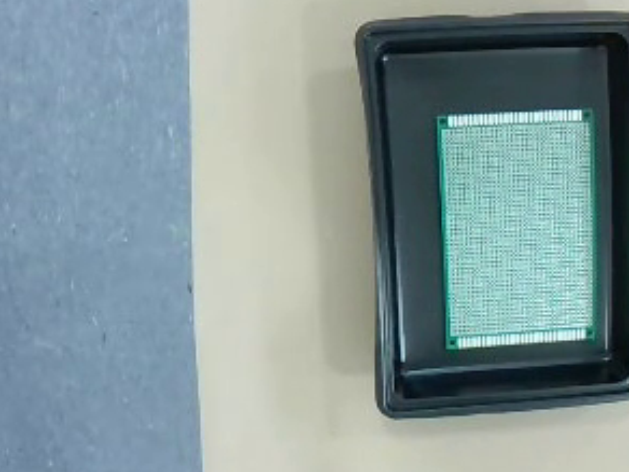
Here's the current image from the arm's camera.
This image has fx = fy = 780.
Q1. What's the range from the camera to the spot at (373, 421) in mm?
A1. Roughly 407 mm.

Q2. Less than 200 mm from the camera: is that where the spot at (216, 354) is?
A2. No.

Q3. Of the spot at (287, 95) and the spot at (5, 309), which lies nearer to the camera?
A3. Closer: the spot at (287, 95)

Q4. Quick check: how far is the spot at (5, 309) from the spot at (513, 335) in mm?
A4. They're about 1168 mm apart.

